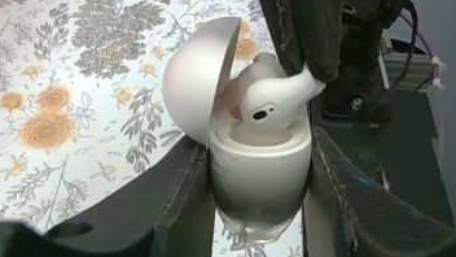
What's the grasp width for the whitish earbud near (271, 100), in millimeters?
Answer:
Approximately 12 mm.
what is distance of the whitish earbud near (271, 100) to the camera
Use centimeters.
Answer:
Approximately 11.5 cm.
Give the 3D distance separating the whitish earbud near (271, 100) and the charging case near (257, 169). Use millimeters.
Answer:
Approximately 16 mm.
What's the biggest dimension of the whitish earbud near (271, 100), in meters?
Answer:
Approximately 0.020 m.
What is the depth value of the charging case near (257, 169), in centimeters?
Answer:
Approximately 10.9 cm.
